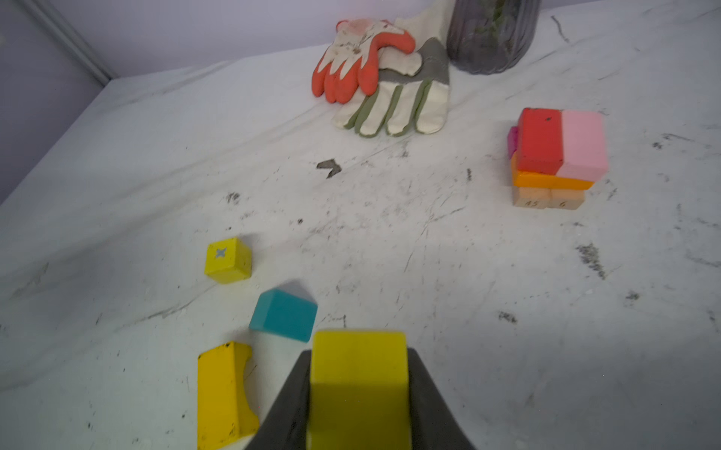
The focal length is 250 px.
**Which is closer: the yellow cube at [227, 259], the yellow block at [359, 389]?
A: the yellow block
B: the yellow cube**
A: the yellow block

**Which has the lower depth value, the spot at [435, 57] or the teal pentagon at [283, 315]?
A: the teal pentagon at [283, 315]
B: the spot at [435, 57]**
A: the teal pentagon at [283, 315]

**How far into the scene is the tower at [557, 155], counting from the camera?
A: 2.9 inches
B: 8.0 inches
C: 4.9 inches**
B: 8.0 inches

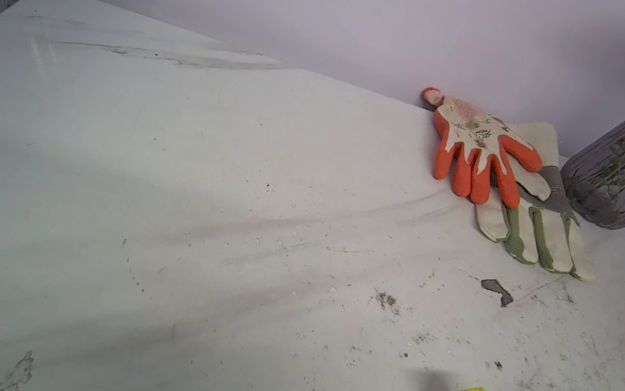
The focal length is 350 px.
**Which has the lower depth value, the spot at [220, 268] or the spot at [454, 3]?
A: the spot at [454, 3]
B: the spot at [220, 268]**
B: the spot at [220, 268]

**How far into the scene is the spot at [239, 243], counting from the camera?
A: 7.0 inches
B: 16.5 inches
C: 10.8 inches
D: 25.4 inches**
C: 10.8 inches

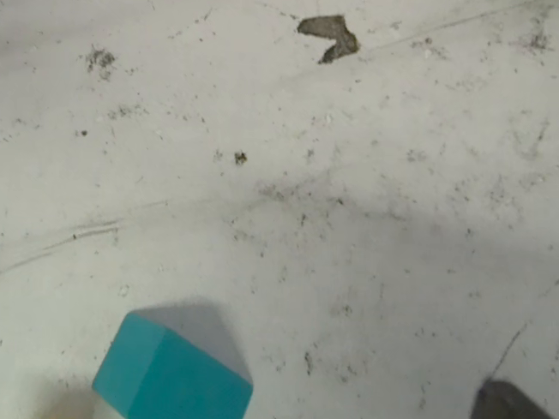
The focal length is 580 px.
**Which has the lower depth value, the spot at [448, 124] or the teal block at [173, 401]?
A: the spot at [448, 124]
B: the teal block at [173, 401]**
B: the teal block at [173, 401]

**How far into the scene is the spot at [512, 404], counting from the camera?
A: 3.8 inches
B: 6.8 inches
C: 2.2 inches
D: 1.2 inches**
A: 3.8 inches

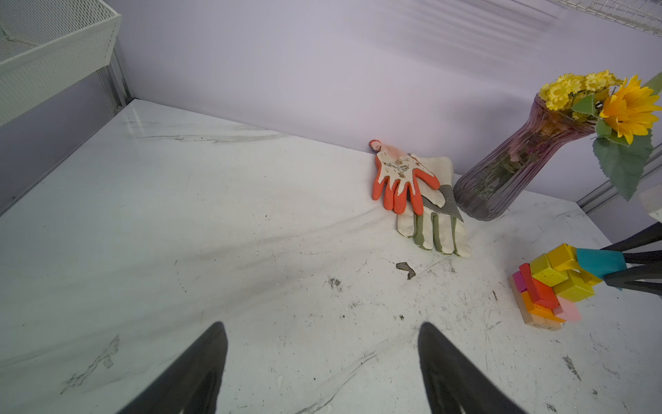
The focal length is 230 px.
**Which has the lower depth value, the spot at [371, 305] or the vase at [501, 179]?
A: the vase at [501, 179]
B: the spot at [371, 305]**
B: the spot at [371, 305]

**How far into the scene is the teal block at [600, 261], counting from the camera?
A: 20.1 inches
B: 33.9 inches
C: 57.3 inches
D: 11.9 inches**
D: 11.9 inches

